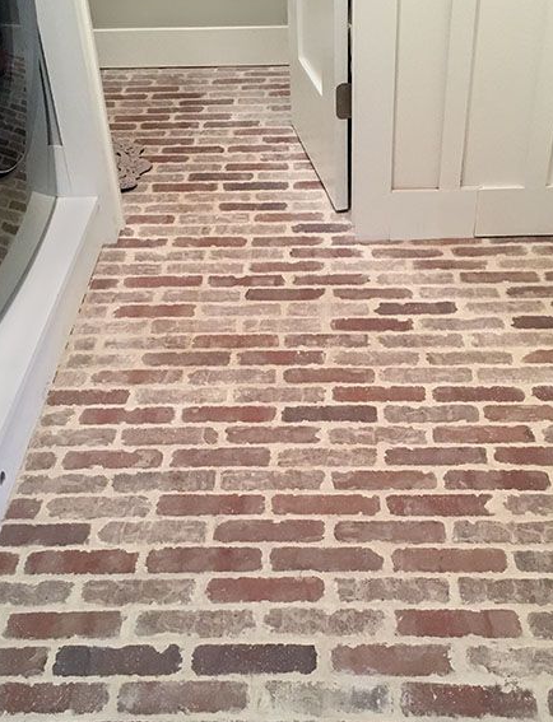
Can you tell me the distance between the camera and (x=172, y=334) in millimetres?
1951

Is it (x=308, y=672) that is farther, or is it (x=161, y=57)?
(x=161, y=57)

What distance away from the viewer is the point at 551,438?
163 cm

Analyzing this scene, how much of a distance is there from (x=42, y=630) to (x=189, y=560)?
0.25 m

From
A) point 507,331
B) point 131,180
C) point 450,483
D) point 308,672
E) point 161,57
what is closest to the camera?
point 308,672

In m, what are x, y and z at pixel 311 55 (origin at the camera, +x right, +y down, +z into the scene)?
(0.10, -0.86, 2.42)

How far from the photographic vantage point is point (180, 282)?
83.6 inches

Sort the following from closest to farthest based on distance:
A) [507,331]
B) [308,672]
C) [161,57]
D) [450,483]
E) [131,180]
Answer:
[308,672] → [450,483] → [507,331] → [131,180] → [161,57]

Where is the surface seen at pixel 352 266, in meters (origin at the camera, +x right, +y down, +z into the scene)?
(0.19, -0.24, 2.14)

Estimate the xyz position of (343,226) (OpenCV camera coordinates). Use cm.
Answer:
(18, -36, 229)

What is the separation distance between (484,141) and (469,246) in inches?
10.5

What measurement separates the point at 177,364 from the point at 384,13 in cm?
90

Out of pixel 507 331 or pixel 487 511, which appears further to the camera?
pixel 507 331

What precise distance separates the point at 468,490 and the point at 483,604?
24 cm

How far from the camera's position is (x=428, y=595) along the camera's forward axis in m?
1.38

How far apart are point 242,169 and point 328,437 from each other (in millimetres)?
1182

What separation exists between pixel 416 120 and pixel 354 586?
1169 mm

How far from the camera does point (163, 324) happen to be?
6.51 ft

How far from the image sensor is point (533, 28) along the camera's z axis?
1.91 metres

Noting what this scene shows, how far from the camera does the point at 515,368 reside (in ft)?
5.91

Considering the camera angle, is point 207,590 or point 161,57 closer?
point 207,590

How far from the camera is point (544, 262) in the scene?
2.12 meters

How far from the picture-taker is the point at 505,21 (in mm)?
1902
